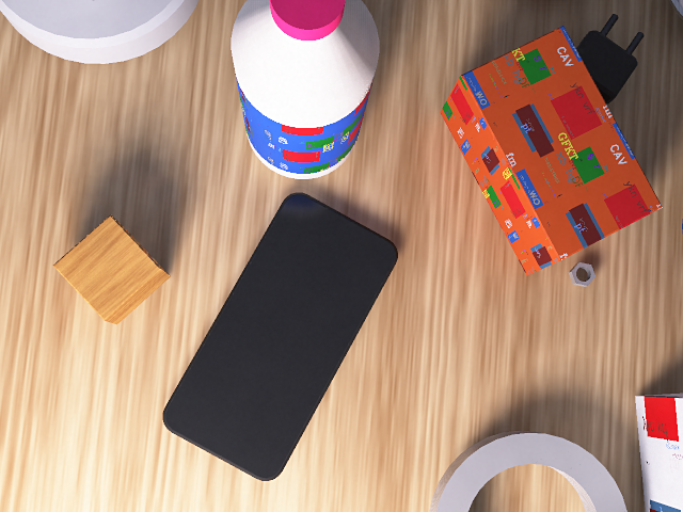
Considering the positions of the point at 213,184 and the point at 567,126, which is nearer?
the point at 567,126

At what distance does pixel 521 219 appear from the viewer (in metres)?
0.53

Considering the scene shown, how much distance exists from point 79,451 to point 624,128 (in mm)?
372

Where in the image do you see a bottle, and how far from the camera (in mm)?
(304, 80), 423 mm

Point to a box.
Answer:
(546,150)

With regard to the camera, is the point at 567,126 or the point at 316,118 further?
the point at 567,126

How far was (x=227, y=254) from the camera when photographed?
22.48 inches

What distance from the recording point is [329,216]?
1.865 feet

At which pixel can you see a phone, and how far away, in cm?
[281,337], 55.8 cm

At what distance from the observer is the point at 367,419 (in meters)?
0.56

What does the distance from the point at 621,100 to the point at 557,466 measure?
0.739 ft

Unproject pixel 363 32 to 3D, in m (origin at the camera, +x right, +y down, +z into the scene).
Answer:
(0.010, -0.098, 0.431)

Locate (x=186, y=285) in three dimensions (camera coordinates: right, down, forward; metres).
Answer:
(-0.089, 0.017, 0.568)

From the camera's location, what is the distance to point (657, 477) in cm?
54.1

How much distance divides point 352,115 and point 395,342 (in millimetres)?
155

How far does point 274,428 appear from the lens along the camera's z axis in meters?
0.55

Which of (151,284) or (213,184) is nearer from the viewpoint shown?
(151,284)

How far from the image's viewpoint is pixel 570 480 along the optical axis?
55.6 cm

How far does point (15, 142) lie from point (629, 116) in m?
0.36

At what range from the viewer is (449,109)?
56.4 cm

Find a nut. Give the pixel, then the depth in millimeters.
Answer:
[587,269], 576 millimeters
